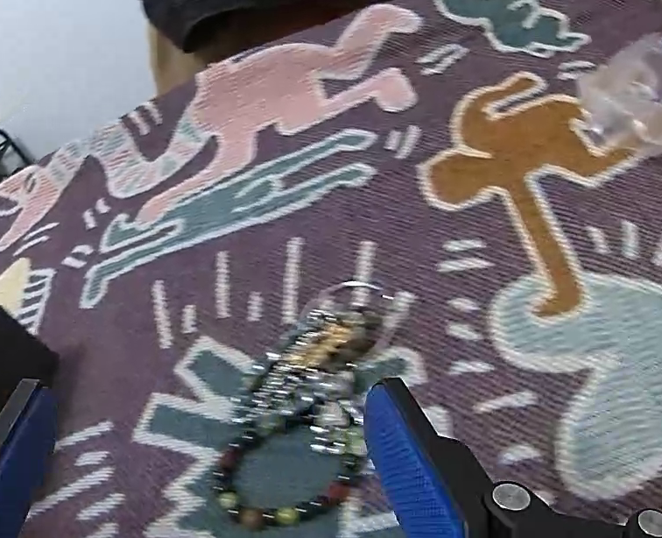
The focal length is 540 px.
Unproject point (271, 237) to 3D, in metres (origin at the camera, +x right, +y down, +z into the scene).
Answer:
(-0.037, -0.019, 0.334)

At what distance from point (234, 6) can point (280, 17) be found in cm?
6.3

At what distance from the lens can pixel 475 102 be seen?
0.349 m

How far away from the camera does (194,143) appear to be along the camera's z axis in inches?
17.69

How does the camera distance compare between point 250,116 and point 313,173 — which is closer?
point 313,173

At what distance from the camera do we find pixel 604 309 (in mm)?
225

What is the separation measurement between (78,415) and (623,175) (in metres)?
0.342

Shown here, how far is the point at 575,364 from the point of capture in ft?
0.703

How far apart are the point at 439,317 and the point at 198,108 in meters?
0.305

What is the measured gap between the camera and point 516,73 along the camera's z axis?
0.356 metres

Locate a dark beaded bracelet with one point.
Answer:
(281, 477)

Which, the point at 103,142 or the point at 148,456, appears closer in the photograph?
the point at 148,456

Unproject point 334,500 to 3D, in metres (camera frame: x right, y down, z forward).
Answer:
(0.005, 0.095, 0.210)

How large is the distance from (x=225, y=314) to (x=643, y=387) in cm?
22.3

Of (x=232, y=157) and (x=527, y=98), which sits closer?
(x=527, y=98)

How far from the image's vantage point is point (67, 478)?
257 millimetres

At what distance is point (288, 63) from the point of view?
0.432 m

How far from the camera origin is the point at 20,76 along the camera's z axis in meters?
1.557
